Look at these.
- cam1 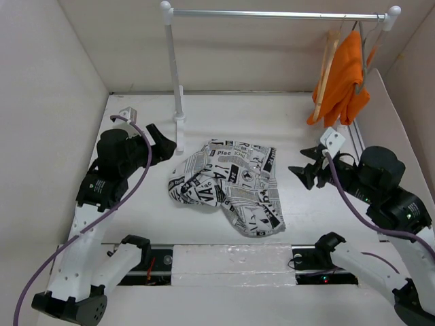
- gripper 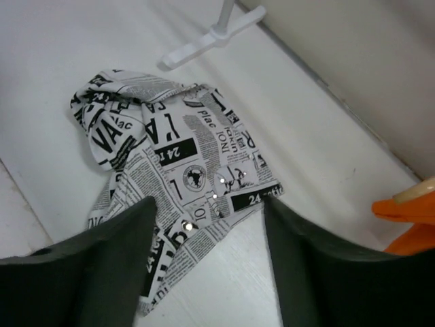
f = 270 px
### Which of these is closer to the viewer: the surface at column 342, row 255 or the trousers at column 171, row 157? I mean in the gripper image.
The surface at column 342, row 255.

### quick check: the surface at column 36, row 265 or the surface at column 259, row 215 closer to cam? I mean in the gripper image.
The surface at column 36, row 265.

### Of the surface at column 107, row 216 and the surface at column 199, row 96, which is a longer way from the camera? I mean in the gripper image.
The surface at column 199, row 96.

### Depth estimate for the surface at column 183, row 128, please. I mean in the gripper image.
Approx. 49.7 cm.

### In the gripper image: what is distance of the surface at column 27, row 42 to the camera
Approx. 57.7 cm.

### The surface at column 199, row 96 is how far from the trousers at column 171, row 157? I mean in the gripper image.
Approx. 18.2 cm.

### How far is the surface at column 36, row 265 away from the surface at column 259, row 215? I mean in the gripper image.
Approx. 48.8 cm.

